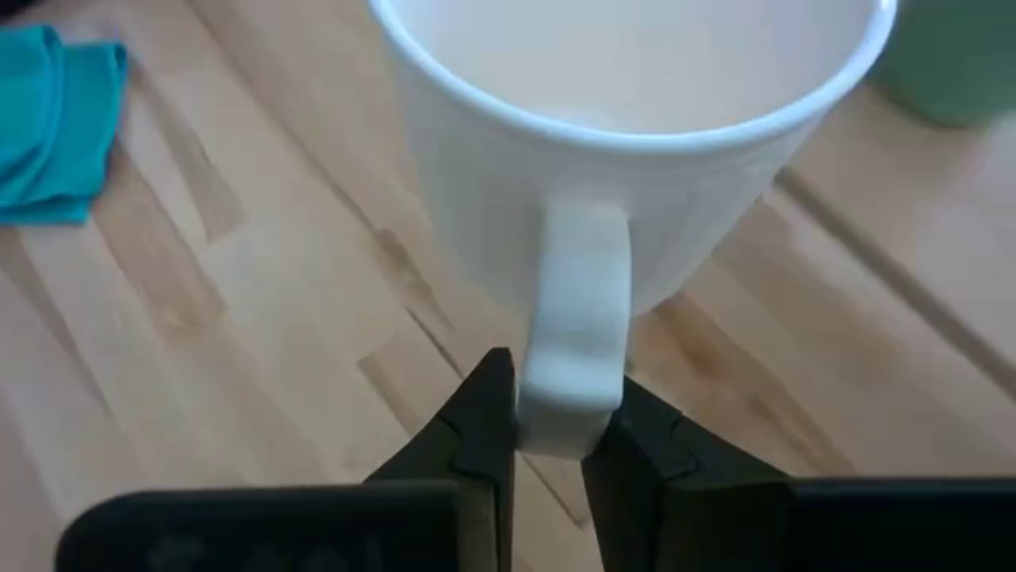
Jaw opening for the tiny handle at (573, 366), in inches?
0.6 inches wide.

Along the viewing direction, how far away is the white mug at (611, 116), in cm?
Around 13.5 centimeters.

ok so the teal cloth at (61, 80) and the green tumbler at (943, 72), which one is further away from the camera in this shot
That would be the teal cloth.

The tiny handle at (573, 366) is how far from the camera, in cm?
It's about 7.4 centimeters away.

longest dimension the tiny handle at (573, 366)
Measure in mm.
Probably 40 millimeters.

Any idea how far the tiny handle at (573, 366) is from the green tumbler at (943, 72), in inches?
My estimate is 7.7 inches.

